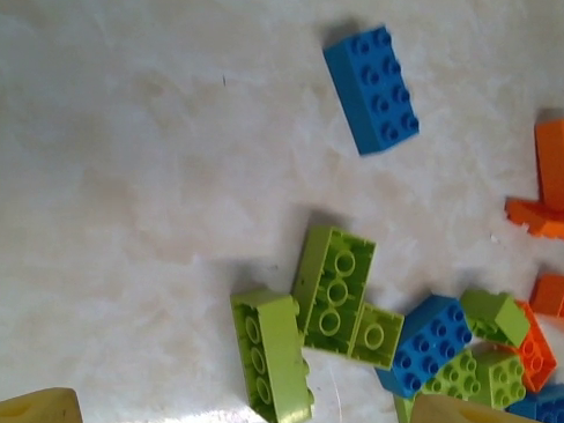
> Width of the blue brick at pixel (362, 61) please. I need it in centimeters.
about 3.6 centimeters
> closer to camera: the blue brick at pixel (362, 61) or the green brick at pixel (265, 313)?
the green brick
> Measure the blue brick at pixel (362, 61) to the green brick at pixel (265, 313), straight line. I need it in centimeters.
about 14.4 centimeters
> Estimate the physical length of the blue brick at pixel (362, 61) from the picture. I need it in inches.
about 2.4 inches
